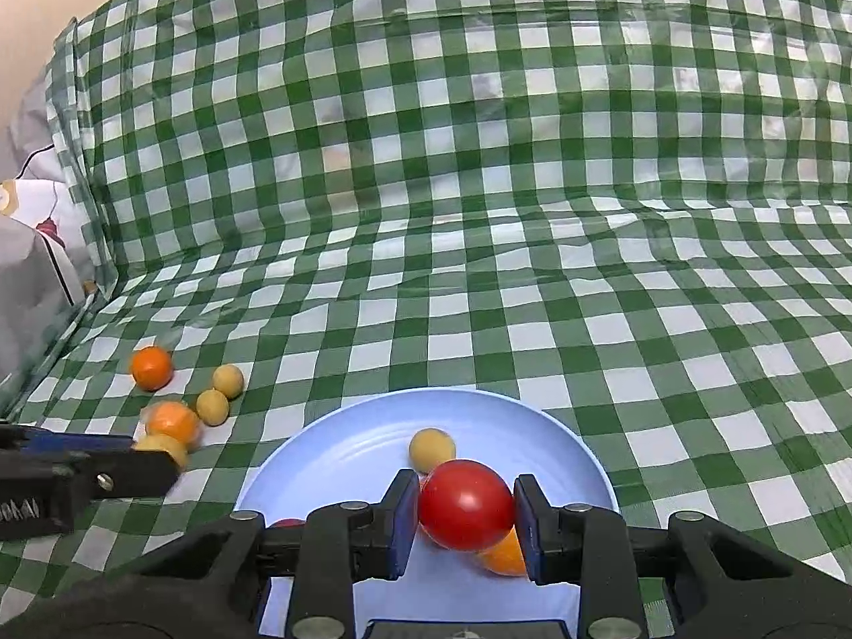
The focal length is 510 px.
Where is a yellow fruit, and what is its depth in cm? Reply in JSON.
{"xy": [211, 405], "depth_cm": 34.6}
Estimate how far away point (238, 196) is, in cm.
56.0
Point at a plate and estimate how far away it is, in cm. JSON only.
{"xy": [346, 457], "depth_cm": 30.2}
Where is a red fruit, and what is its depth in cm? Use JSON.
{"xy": [465, 505], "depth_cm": 12.9}
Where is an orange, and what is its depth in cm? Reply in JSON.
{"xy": [152, 366], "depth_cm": 37.5}
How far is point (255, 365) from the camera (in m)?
0.401
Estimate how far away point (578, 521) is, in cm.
9.8
